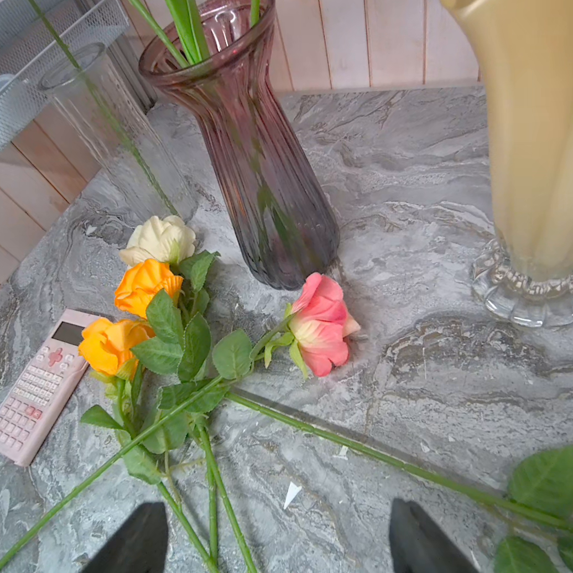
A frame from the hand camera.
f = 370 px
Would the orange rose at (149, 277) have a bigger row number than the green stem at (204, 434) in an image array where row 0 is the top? no
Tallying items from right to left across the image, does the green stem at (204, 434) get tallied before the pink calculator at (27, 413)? yes
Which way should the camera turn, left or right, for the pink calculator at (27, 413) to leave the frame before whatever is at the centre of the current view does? right
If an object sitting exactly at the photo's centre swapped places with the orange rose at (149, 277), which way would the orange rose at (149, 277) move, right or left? right
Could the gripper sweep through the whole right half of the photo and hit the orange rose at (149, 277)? no
